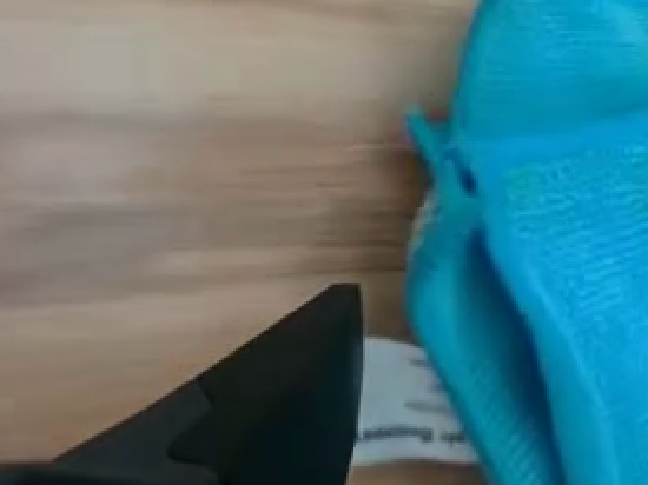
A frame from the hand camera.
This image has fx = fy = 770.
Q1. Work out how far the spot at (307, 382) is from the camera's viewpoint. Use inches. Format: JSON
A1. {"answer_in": 3}

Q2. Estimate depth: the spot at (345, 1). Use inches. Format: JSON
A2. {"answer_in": 6}

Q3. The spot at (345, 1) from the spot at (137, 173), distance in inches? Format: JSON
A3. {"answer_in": 2}

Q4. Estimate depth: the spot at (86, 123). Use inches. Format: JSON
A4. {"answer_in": 5}

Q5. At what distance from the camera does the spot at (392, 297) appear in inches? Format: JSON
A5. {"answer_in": 5}

